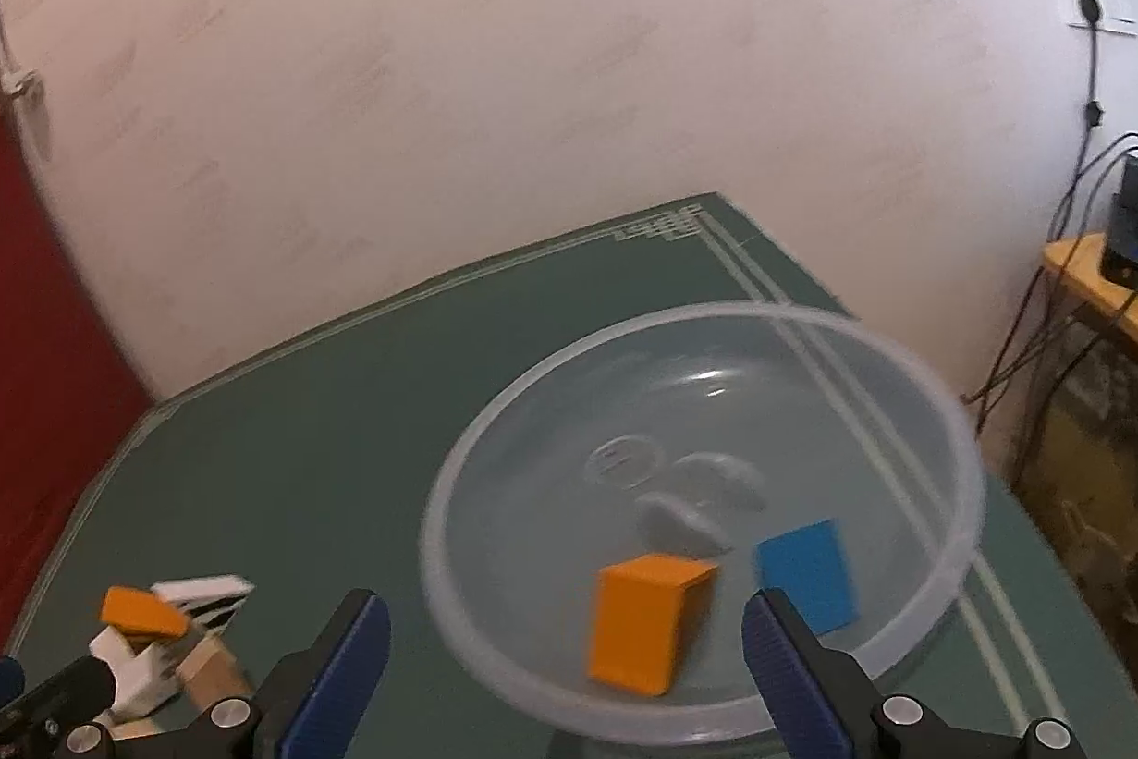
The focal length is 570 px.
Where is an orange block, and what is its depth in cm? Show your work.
Position in the image: (651, 599)
Edges: (595, 610), (694, 633)
Size in the image = sqrt((694 - 595)^2 + (633 - 610)^2) = 102 px
Real size: about 3.4 cm
Distance = focal length * real size / size in the image = 570 * 3.4 / 102 = 19.0 cm
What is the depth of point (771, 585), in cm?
17.4
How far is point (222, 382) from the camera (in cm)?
56.3
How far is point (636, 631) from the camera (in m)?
0.18
